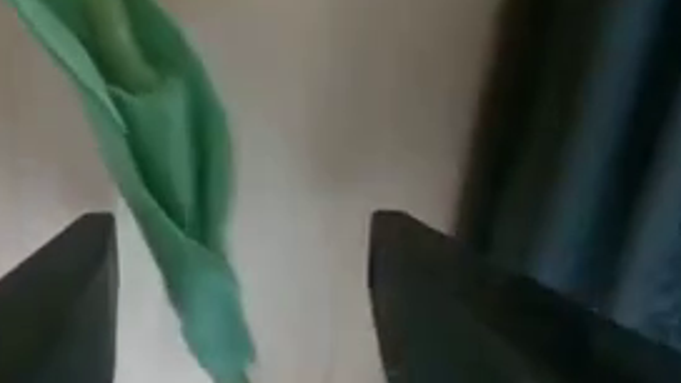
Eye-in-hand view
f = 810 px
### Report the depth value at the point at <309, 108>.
It's 113 millimeters away.

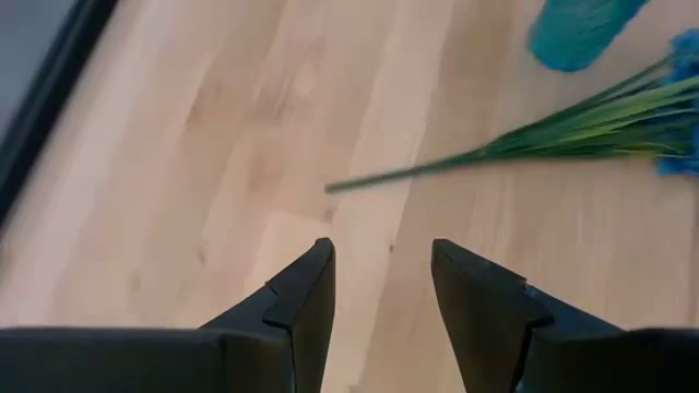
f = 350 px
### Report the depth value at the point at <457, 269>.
It's 85 millimeters away.

